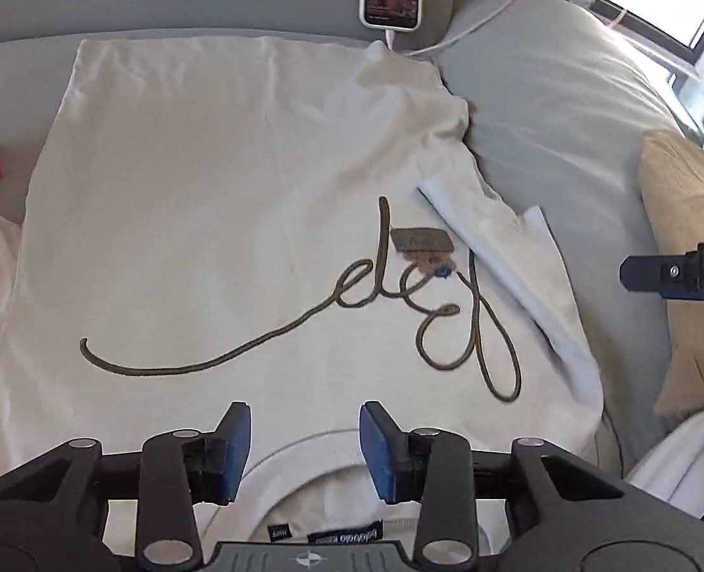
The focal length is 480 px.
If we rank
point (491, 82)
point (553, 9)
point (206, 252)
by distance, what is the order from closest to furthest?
point (206, 252), point (491, 82), point (553, 9)

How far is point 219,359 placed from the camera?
9.36 inches

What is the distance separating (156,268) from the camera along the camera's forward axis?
0.268 m

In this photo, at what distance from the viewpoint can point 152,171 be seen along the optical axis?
33.7 centimetres

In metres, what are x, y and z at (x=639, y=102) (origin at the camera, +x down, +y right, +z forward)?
(-0.215, 0.342, 0.455)

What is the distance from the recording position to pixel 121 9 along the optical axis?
1.600 ft

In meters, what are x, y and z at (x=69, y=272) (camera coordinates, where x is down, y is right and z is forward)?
(-0.009, -0.166, 0.245)

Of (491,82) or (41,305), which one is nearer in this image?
(41,305)

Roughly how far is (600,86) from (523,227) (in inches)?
9.76

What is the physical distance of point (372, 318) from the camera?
0.280m

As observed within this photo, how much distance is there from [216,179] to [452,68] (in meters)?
0.361

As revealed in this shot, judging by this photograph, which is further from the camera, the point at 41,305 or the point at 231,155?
the point at 231,155

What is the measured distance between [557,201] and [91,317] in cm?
37.4

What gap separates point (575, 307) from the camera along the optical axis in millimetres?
334

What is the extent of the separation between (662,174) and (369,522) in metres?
0.371

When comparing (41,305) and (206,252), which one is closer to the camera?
(41,305)

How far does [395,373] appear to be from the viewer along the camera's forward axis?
0.841 feet

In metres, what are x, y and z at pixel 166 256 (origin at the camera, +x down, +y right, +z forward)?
(-0.019, -0.114, 0.277)

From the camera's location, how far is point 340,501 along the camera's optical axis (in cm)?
20.7

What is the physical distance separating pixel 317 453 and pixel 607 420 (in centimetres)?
22.3

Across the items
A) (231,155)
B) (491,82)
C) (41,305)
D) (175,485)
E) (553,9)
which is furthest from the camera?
(553,9)

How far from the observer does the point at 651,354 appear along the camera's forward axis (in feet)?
1.017

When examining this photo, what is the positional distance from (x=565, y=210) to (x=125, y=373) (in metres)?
0.363
